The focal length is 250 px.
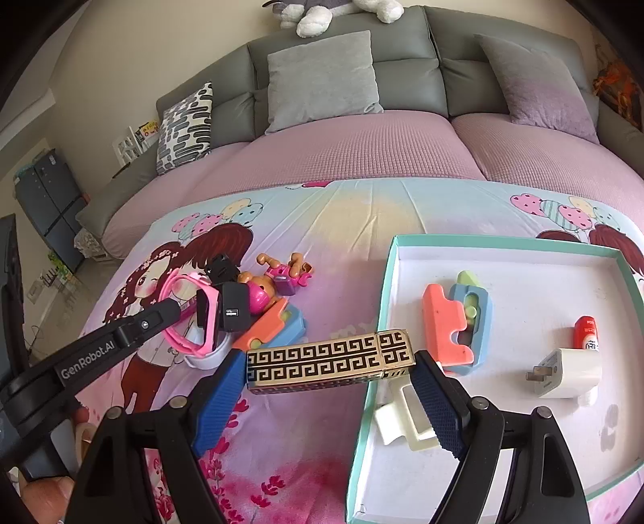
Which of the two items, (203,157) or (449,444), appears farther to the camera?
(203,157)

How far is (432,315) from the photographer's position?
0.560 feet

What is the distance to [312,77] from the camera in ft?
1.990

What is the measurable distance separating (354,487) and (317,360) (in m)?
0.086

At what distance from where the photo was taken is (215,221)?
1.286ft

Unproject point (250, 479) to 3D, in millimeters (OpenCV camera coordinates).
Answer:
(-58, 151, 142)

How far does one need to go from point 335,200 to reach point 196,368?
27.6 centimetres

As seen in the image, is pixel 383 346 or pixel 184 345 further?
pixel 184 345

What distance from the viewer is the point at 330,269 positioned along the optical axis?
10.11 inches

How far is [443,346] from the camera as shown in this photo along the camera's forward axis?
0.153 m

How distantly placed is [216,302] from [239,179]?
1.512 feet

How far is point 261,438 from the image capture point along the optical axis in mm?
165

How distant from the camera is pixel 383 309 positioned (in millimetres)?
180

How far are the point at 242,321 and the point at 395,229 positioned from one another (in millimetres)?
187

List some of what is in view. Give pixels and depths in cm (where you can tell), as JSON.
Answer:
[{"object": "teal-rimmed tray", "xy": [384, 319], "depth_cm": 17.9}, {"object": "white charger", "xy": [566, 373]}, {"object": "black charger block", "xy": [234, 306], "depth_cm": 20.1}, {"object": "white clip", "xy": [407, 419], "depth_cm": 12.8}, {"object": "small doll", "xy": [278, 278], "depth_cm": 23.3}, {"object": "small red tube", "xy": [586, 333]}]

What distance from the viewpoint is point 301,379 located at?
0.345ft

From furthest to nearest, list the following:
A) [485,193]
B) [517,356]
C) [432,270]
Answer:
[485,193]
[432,270]
[517,356]

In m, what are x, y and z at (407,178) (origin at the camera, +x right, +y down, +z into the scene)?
(0.125, -0.162, 0.342)
